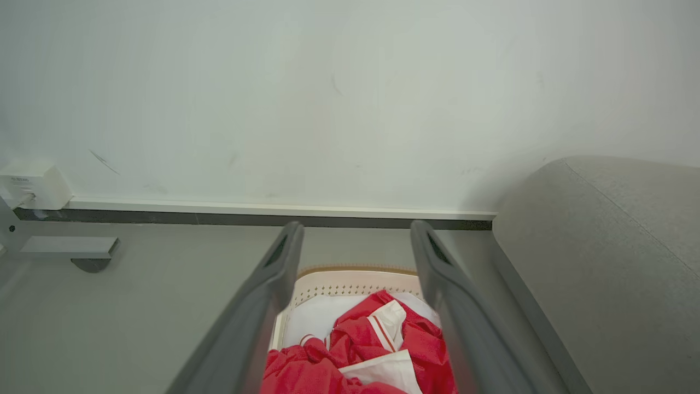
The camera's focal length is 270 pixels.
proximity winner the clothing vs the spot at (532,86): clothing
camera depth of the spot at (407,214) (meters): 0.740
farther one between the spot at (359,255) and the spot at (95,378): spot at (359,255)
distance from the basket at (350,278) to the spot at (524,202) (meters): 0.410
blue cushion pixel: Not in frame
